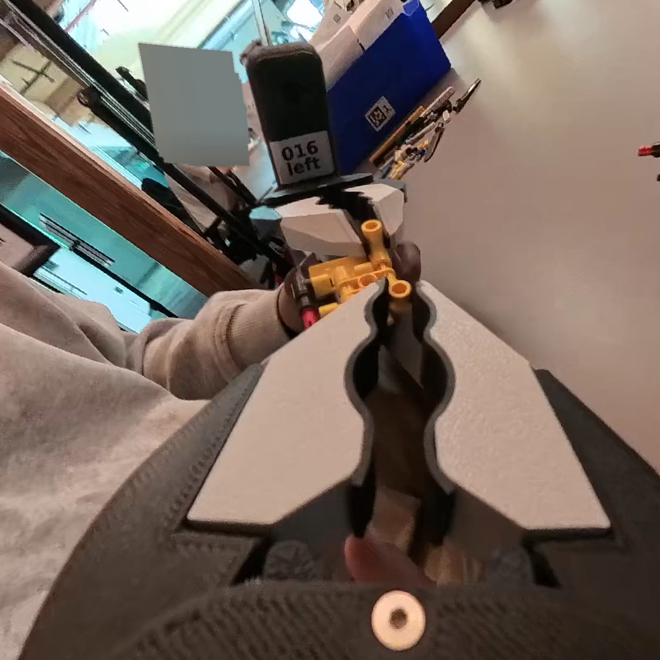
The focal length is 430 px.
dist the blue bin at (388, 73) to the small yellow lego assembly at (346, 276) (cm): 57.0
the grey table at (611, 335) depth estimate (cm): 17.5
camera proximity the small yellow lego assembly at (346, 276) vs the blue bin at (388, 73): small yellow lego assembly
